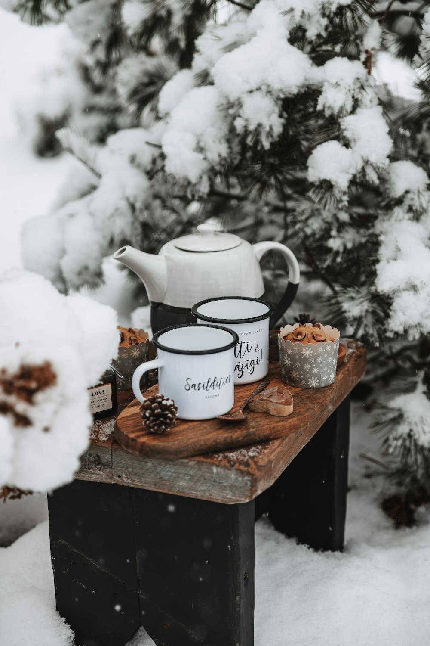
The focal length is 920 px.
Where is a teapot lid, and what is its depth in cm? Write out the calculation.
Location: (207, 240)
Endpoints: (173, 241), (240, 238)
Apparent size = sqrt((240 - 173)**2 + (241 - 238)**2) = 67 px
Actual size ~ 8.3 cm
Distance = focal length * actual size / apparent size = 920 * 8.3 / 67 = 114.0 cm
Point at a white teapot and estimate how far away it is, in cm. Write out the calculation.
Location: (204, 272)
Endpoints: (116, 259), (298, 266)
Apparent size = sqrt((298 - 116)**2 + (266 - 259)**2) = 182 px
Actual size ~ 22.5 cm
Distance = focal length * actual size / apparent size = 920 * 22.5 / 182 = 113.7 cm
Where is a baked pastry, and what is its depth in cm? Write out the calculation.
Location: (308, 335)
Endpoints: (282, 337), (332, 336)
Apparent size = sqrt((332 - 282)**2 + (337 - 336)**2) = 50 px
Actual size ~ 5.7 cm
Distance = focal length * actual size / apparent size = 920 * 5.7 / 50 = 104.9 cm
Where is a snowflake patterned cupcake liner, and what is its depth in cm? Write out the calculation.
Location: (308, 359)
Endpoints: (279, 360), (336, 357)
Apparent size = sqrt((336 - 279)**2 + (360 - 357)**2) = 57 px
Actual size ~ 6.6 cm
Distance = focal length * actual size / apparent size = 920 * 6.6 / 57 = 106.5 cm
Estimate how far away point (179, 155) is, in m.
1.253
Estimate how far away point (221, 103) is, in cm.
124.3
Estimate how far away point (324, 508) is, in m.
1.268
